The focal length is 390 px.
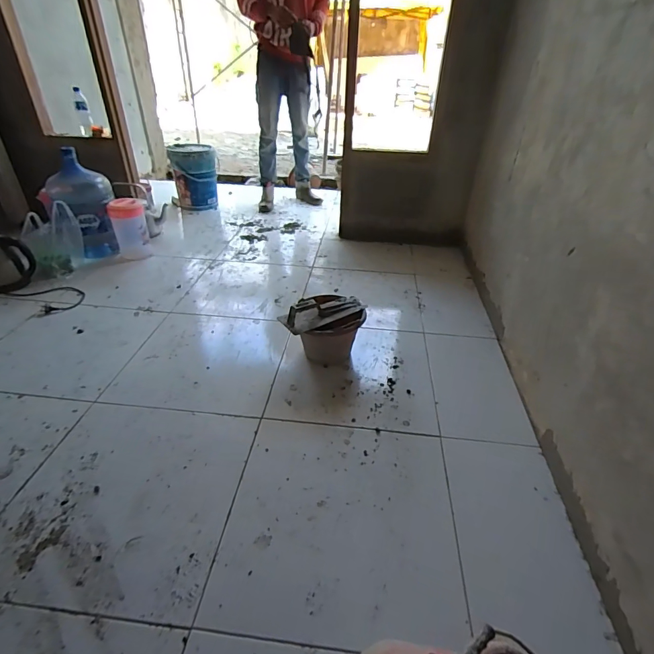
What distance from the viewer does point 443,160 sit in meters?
1.962

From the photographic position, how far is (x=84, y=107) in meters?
2.153

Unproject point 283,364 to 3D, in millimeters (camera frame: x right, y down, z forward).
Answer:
(-141, 124, 1273)

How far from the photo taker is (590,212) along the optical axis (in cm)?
90.3

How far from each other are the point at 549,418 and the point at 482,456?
19.6cm

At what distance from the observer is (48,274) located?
169.0cm

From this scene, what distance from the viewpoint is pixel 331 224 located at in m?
2.420

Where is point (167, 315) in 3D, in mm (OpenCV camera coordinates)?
(-619, -46, 1514)

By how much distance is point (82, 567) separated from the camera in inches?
30.12

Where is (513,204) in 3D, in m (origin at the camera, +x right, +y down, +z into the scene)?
(0.667, -0.439, 1.396)

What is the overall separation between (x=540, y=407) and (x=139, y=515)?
1017 mm

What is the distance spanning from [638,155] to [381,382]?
81.7 cm

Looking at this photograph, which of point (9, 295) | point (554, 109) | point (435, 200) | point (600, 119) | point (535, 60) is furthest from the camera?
point (435, 200)

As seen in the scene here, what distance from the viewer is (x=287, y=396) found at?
1.165 meters

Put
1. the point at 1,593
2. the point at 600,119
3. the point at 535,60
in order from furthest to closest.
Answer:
the point at 535,60 > the point at 600,119 > the point at 1,593

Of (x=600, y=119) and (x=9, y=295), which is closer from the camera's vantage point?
(x=600, y=119)

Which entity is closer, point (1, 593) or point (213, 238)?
point (1, 593)

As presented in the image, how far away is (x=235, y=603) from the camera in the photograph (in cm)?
72.5

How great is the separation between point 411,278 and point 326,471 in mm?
1123

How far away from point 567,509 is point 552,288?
54.4cm

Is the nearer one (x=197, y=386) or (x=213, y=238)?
(x=197, y=386)

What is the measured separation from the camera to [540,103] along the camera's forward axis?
1.253m

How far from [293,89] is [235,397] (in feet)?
6.846
